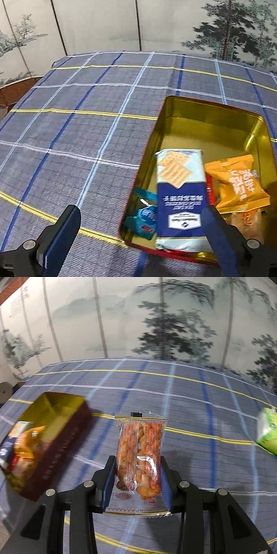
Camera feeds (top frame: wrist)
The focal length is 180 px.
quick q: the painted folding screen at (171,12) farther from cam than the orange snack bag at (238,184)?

yes

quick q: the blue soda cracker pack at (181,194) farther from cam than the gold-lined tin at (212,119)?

no

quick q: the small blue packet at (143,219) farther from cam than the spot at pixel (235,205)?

yes

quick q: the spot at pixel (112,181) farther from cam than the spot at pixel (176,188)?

yes

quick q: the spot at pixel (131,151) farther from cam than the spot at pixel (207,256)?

yes

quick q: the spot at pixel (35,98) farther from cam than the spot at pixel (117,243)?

yes

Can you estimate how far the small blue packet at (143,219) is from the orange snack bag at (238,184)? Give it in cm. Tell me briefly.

About 10.8 cm.

